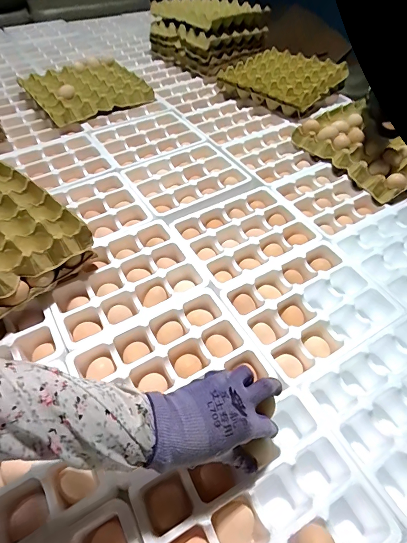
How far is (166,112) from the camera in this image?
93.6cm

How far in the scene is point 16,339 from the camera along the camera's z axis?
0.48 meters

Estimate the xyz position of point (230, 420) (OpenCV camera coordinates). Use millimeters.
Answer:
(26, 144, 318)

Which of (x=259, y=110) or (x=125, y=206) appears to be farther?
(x=259, y=110)

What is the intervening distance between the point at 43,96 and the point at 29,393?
89.9cm

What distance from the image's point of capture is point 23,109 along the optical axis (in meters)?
0.90

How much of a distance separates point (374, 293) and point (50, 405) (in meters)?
0.51

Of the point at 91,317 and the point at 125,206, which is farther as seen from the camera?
the point at 125,206

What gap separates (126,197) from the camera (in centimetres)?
69.5

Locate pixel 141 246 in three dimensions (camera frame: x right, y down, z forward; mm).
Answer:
(-119, -48, 626)

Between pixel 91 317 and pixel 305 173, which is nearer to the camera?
pixel 91 317

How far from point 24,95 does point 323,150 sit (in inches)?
31.89

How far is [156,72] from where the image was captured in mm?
1102

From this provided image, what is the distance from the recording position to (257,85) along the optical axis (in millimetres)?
928

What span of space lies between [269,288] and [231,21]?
934 mm

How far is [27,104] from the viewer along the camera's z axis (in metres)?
0.90

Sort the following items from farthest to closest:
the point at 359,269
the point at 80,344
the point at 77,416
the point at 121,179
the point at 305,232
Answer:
1. the point at 121,179
2. the point at 305,232
3. the point at 359,269
4. the point at 80,344
5. the point at 77,416

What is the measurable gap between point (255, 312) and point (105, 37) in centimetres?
130.2

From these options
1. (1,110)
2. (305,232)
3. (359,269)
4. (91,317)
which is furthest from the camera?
(1,110)

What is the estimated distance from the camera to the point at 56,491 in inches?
14.77

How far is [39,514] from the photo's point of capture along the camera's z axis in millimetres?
378

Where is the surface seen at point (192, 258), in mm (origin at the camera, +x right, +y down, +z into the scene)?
(-20, -24, 593)

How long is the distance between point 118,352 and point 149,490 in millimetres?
183
